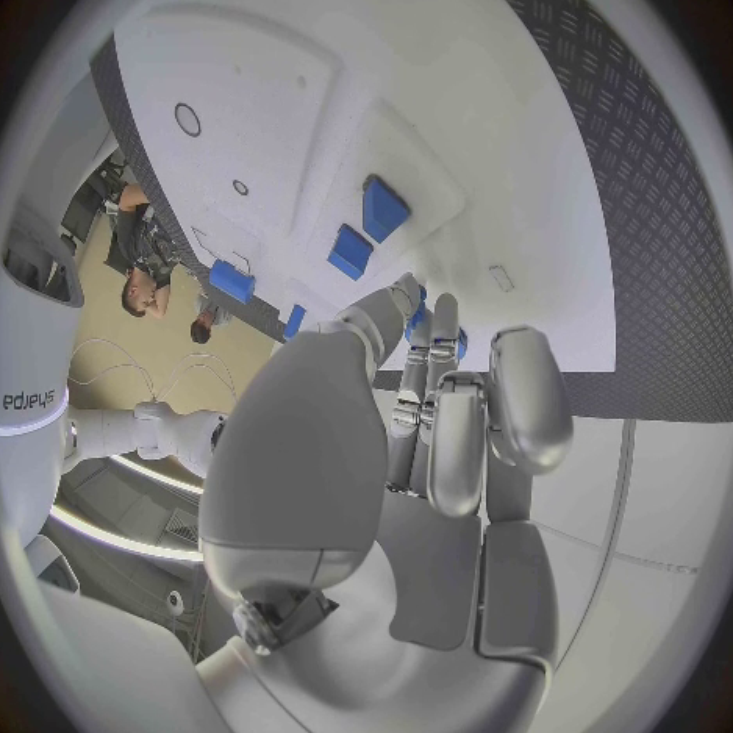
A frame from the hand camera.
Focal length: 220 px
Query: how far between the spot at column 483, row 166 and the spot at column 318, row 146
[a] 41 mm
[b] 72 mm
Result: b
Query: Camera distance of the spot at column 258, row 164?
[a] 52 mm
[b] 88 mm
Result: b
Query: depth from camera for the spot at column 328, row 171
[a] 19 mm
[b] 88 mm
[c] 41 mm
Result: b
